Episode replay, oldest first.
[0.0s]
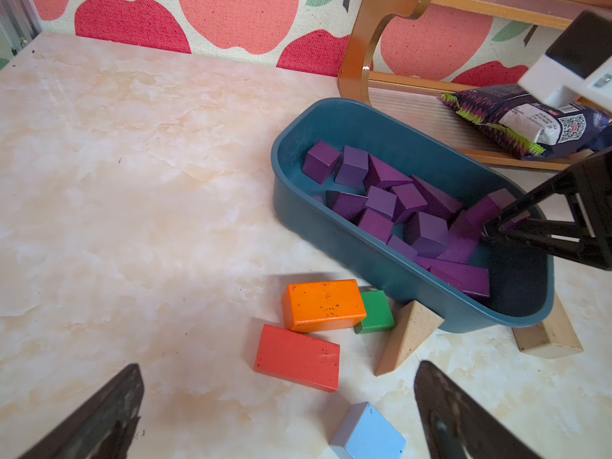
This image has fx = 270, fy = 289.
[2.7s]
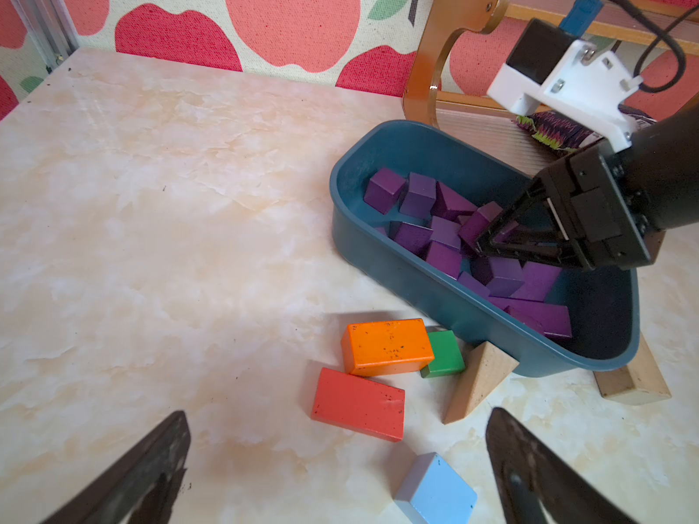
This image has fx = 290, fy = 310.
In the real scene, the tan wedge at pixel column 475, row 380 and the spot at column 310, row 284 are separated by 141 millimeters, point to point.
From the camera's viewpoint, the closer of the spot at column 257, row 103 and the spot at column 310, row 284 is the spot at column 310, row 284.
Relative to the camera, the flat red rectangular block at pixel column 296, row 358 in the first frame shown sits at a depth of 196 millimeters.
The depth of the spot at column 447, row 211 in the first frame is 296 millimeters.
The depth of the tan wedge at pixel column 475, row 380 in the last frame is 207 millimeters.
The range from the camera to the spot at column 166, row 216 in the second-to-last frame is 244 millimeters.
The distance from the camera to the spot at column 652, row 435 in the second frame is 244 millimeters.
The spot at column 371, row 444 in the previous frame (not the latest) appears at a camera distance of 169 millimeters.
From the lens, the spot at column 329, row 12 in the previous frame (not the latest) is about 435 millimeters away.
